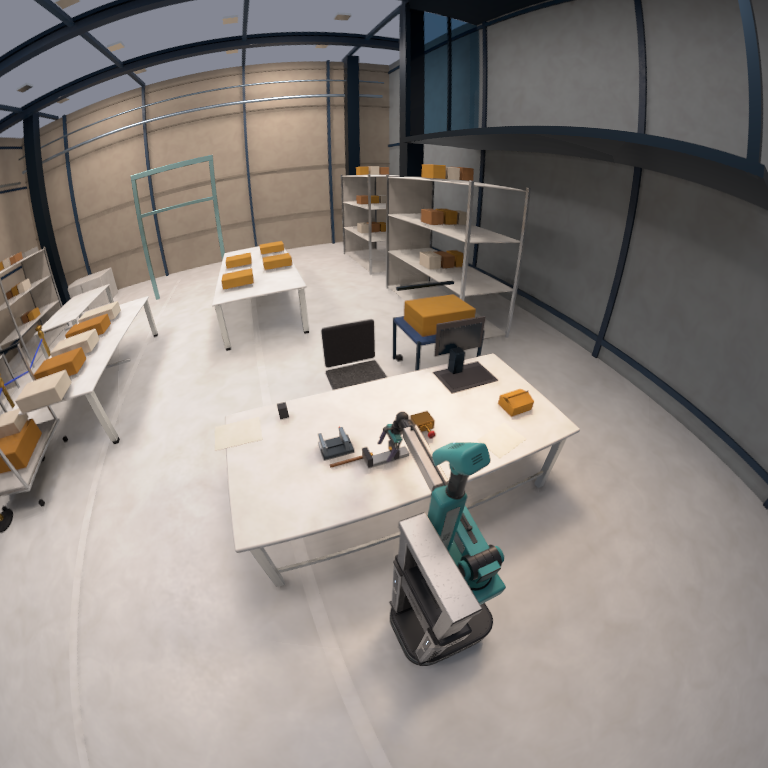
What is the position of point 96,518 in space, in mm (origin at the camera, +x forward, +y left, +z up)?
(2251, 2783, -1302)

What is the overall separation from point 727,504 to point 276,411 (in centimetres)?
477.4

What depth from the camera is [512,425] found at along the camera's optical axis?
234.7cm

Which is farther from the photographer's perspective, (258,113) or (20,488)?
(258,113)

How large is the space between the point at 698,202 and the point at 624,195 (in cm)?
113.4

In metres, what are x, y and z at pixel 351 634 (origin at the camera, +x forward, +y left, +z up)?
(1.782, 0.212, -1.636)

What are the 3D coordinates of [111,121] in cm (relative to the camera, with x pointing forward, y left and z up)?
(526.4, 780.8, 752.2)

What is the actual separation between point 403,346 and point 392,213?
2.879 m

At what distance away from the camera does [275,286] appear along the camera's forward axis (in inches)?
184.20

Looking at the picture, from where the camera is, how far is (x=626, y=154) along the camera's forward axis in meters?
2.325

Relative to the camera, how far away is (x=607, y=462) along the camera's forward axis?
2903mm

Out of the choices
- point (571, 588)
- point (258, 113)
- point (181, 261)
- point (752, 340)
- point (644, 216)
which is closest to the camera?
point (571, 588)

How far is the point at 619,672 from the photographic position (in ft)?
4.262

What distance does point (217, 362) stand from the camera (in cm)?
445.7

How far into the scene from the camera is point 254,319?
5.580m

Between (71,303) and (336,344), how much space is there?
282.84 inches

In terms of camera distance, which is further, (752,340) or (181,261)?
(181,261)

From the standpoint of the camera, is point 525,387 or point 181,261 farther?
point 181,261

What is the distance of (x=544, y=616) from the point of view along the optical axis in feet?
5.869

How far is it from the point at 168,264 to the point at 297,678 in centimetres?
1090.9

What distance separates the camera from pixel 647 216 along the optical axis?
3.062 m

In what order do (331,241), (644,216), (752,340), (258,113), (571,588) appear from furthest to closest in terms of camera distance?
1. (331,241)
2. (258,113)
3. (644,216)
4. (752,340)
5. (571,588)

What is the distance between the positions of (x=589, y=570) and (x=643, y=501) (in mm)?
1053
